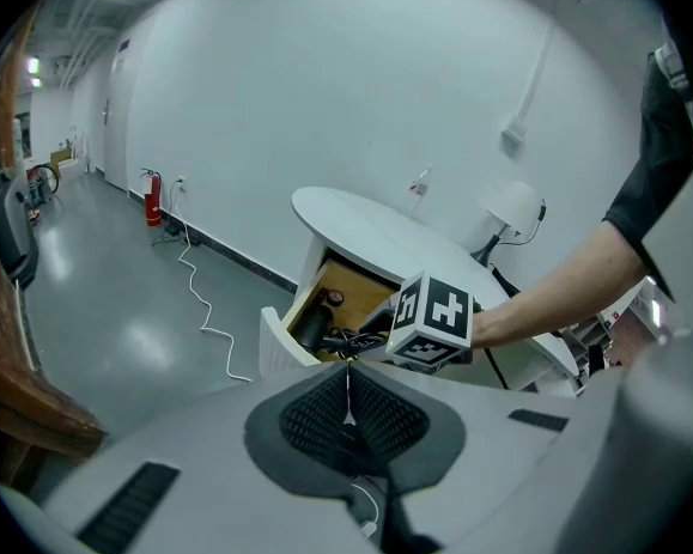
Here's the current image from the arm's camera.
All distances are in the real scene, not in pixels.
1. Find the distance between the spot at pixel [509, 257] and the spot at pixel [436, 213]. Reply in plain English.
My estimate is 46.7 cm.
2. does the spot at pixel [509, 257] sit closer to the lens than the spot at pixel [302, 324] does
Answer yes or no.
no
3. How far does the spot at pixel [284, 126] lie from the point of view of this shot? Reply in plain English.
Looks like 69.6 cm.
